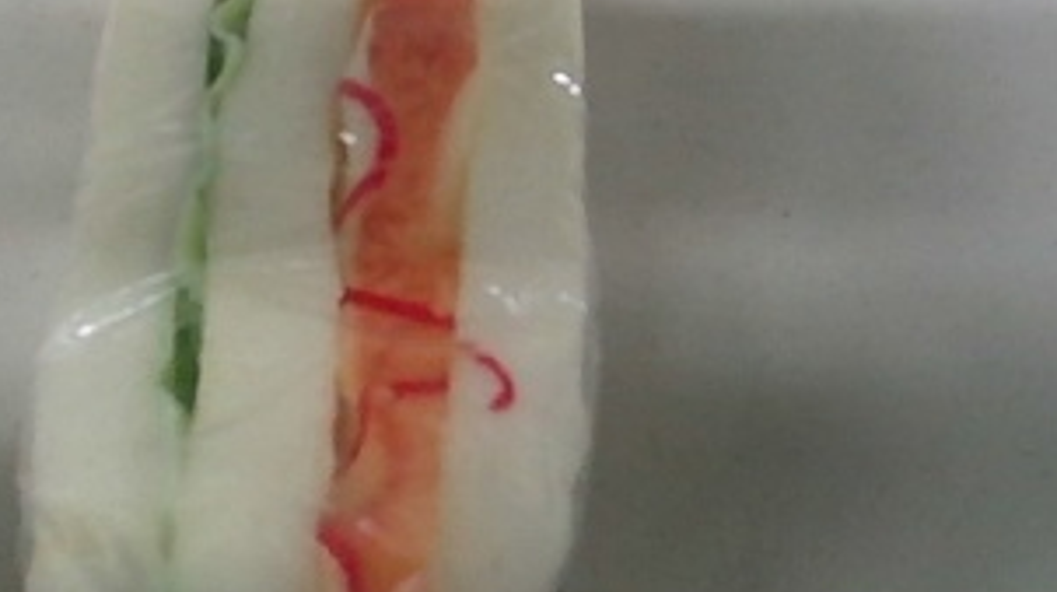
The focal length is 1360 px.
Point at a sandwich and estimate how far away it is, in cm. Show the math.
Location: (327, 292)
Opposite edges: (54, 324), (589, 324)
Apparent size = 589 − 54 = 535 px
True size ≈ 4.7 cm
Depth = focal length × true size / apparent size = 1360 × 4.7 / 535 = 11.9 cm
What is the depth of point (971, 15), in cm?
18.5
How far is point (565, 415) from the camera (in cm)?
11.6
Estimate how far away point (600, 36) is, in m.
0.18
